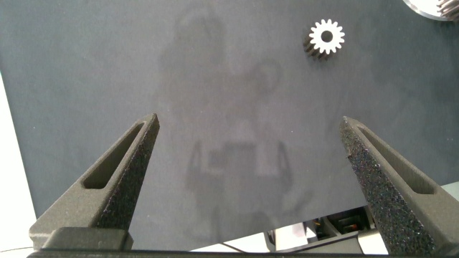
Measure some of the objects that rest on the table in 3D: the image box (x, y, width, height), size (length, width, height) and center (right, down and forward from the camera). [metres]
- small metal gear: [303, 19, 42, 40], [0.044, 0.039, 0.025], [0.117, -0.110, 0.292] m

